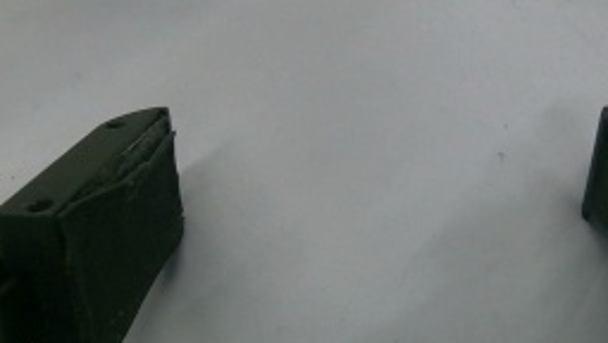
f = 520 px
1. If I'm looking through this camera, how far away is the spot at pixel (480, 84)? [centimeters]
11.2
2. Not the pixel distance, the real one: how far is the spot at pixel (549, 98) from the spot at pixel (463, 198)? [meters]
0.032
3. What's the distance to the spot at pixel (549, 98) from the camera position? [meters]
0.109
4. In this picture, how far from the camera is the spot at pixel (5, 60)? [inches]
4.9
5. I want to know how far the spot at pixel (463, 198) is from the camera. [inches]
4.0
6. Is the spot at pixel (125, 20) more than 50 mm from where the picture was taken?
yes
